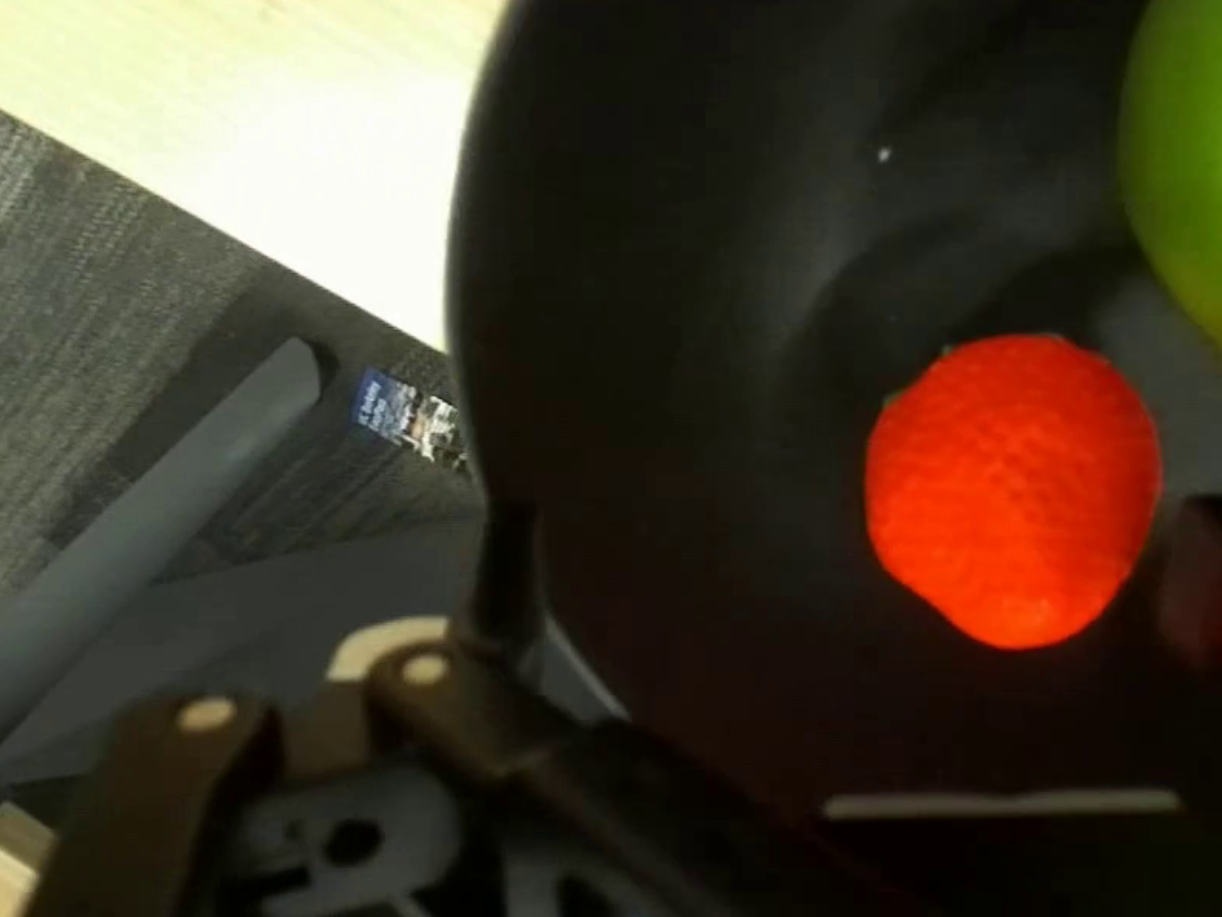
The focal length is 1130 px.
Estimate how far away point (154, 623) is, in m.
1.389
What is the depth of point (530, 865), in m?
0.098
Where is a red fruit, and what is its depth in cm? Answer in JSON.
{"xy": [1013, 453], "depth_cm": 16.8}
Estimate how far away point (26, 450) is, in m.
1.469
